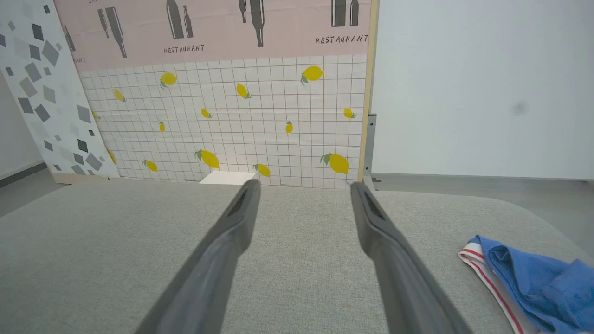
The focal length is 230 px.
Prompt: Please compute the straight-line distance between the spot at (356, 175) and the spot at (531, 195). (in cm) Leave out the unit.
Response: 79.7

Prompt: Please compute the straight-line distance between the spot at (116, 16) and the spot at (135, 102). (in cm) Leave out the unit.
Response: 33.3

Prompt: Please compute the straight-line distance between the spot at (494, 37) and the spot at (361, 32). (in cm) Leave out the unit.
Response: 52.5

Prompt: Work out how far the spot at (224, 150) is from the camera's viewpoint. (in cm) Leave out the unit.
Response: 102.6

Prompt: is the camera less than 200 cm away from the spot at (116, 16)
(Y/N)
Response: Y

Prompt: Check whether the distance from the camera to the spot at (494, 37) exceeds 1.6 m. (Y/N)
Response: N

